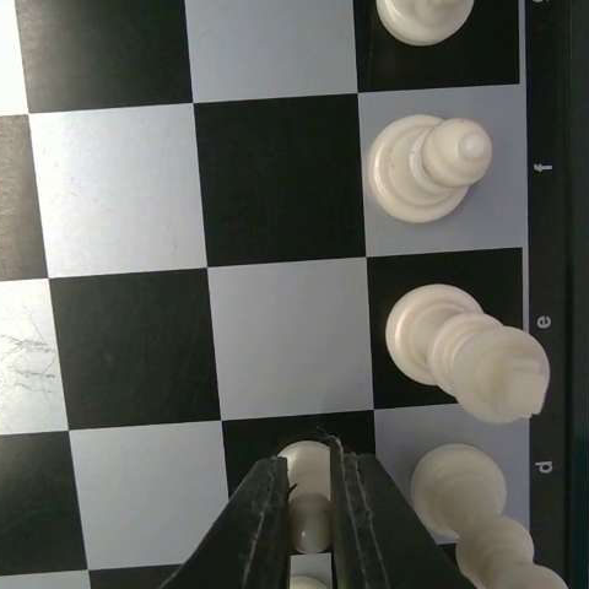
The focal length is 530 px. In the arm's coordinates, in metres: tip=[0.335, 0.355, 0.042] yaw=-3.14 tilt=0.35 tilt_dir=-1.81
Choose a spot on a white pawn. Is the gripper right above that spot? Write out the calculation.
White pawn: at (307, 457)
Where the gripper would land: (316, 468)
Gap right in the picture ~ -0.001 m
Gap up in the picture ~ 0.000 m
Picture right, in the arm's axes = (cos(yaw), sin(yaw)) = (cos(-3.14), sin(-3.14)) = (-1.000, -0.002)
Picture up, in the arm's axes = (-sin(yaw), cos(yaw)) = (0.002, -1.000)
Move = gap right * picture right + gap up * picture up = -0.001 * (-1.000, -0.002) + 0.000 * (0.002, -1.000) = (0.001, 0.000) m
Target = tip + move = (0.335, 0.355) + (0.001, 0.000) = (0.336, 0.355) m
Length of the move = sqrt(0.001**2 + 0.000**2) = 0.001 m
Lined up (within 0.02 m)? 0.001 < 0.02, so yes
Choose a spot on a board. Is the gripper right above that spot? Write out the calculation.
Board: at (118, 184)
Where the gripper would land: (316, 468)
Gap right in the picture ~ -0.037 m
Gap up in the picture ~ 0.056 m
Picture right, in the arm's axes = (cos(yaw), sin(yaw)) = (cos(-3.14), sin(-3.14)) = (-1.000, -0.002)
Picture up, in the arm's axes = (-sin(yaw), cos(yaw)) = (0.002, -1.000)
Move = gap right * picture right + gap up * picture up = -0.037 * (-1.000, -0.002) + 0.056 * (0.002, -1.000) = (0.037, -0.056) m
Target = tip + move = (0.335, 0.355) + (0.037, -0.056) = (0.372, 0.299) m
Length of the move = sqrt(0.037**2 + (-0.056)**2) = 0.067 m
Lined up (within 0.02 m)? 0.067 >= 0.02, so no
